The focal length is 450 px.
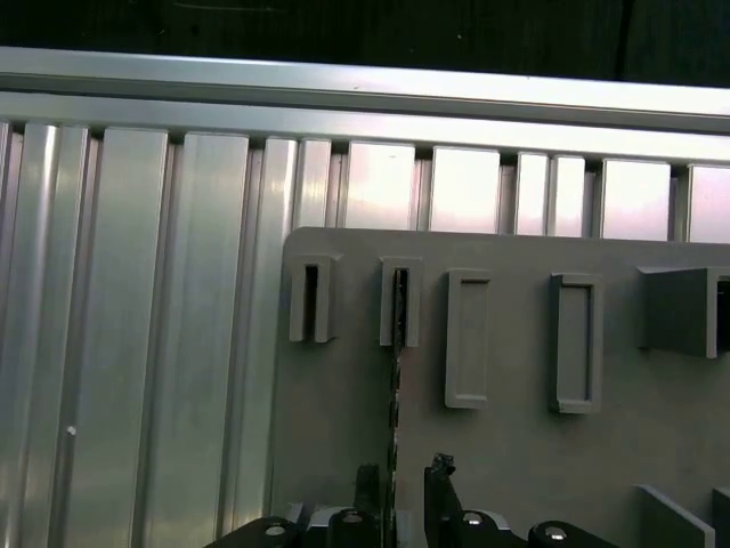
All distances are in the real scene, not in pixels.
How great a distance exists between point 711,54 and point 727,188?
3.695 feet

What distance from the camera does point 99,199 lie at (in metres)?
0.211

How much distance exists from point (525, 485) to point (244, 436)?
0.128 metres

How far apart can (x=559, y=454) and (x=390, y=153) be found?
0.156 metres

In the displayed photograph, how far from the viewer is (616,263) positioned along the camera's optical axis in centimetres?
20.1

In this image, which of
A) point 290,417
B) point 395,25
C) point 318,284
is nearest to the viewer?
point 318,284

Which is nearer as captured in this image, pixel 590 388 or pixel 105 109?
pixel 590 388

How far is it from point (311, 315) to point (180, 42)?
3.582ft

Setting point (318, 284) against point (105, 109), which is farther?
point (105, 109)

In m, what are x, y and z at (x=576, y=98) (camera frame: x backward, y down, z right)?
(-0.207, -0.084, 0.099)

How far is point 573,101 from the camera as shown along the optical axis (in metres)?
0.207

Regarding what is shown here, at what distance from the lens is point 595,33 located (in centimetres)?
101.2

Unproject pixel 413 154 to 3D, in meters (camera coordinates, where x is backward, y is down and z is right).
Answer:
(-0.209, -0.058, 0.023)

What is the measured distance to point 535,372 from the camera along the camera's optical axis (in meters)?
0.200

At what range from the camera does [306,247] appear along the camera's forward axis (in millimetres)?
204

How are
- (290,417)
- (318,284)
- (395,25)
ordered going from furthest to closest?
(395,25) → (290,417) → (318,284)

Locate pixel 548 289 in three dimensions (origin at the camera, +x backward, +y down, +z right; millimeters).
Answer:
(-201, 4, 82)

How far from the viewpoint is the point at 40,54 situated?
8.34 inches

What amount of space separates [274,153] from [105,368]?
0.417 ft

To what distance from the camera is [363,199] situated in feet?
0.685

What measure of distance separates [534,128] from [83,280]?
0.222 m

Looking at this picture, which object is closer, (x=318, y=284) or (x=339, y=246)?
(x=318, y=284)

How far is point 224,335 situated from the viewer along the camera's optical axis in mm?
208
